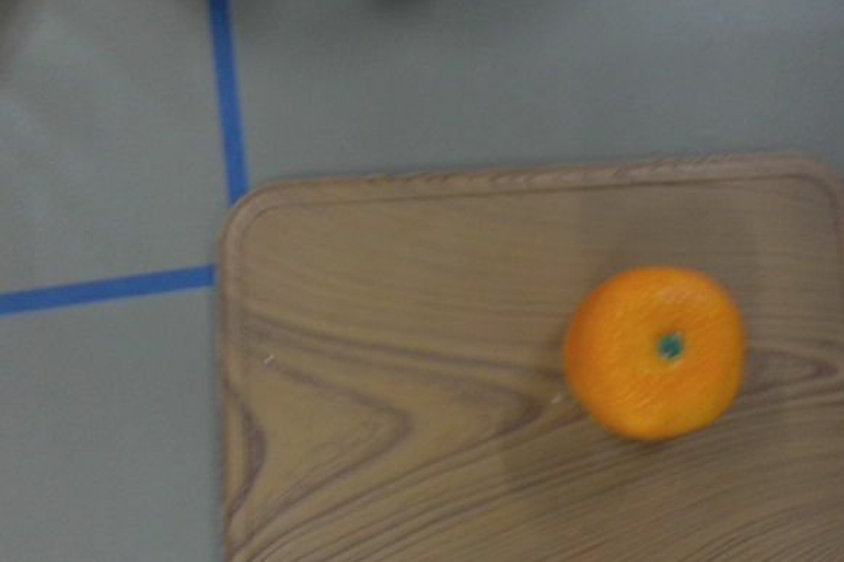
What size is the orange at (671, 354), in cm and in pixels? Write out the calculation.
Physical span ≈ 7.0 cm
Endpoints: (562, 354), (744, 354)
Span in the image = 744 − 562 = 182 px
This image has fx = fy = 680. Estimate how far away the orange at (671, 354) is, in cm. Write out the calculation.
Distance from the camera = focal length × physical span / span in the image = 680 × 7.0 / 182 = 26.2 cm
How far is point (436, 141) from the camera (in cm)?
32.3
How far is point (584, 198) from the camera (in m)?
0.314
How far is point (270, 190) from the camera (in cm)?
31.0
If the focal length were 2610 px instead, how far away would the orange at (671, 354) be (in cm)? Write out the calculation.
Distance from the camera = focal length × physical span / span in the image = 2610 × 7.0 / 182 = 100.4 cm
